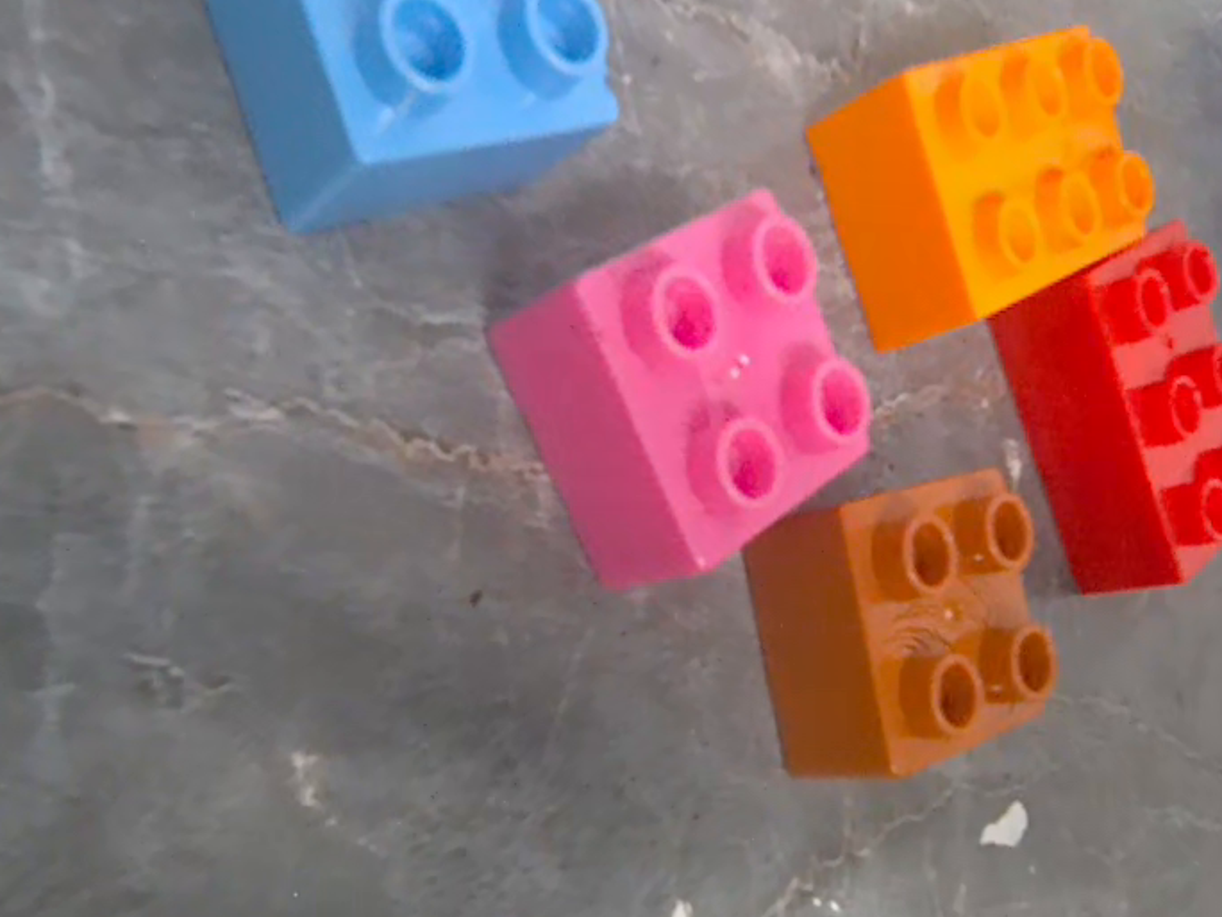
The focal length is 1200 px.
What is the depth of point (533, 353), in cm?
13.0
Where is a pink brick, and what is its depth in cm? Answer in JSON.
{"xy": [672, 383], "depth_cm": 12.6}
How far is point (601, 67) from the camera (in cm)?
11.8
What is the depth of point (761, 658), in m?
0.156
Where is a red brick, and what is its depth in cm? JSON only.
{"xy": [1137, 408], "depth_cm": 18.4}
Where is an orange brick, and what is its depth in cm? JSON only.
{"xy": [979, 179], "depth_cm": 16.3}
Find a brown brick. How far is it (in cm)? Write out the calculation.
Pixel: (892, 621)
Endpoints: (877, 494), (933, 765)
Span in pixels = √((933 - 877)² + (765 - 494)²) = 277 px
Actual span ≈ 3.2 cm
Distance = focal length · actual span / span in pixels = 1200 · 3.2 / 277 = 13.9 cm
